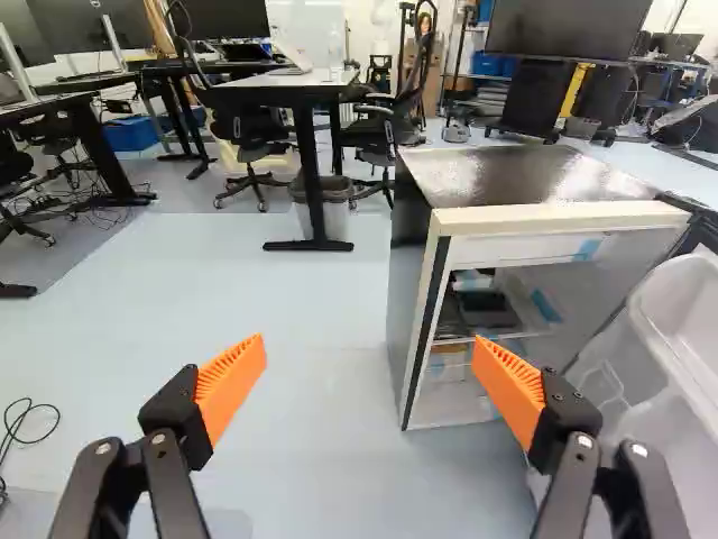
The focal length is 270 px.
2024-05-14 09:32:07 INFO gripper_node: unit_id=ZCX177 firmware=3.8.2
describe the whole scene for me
It's a bright office or lab space with a pale floor, black-legged desks, office chairs and several monitors. An open two-jaw gripper with orange ribbed fingers is in the foreground. On the right is a low cabinet-like unit with shelves inside, next to a clear plastic bin.
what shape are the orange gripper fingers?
Tapered wedges with ribs
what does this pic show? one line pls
A gripper with orange fingers held open in a workspace with desks, chairs, screens and a low shelved unit.
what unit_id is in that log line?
The unit_id is ZCX177.
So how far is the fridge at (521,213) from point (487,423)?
78 centimetres
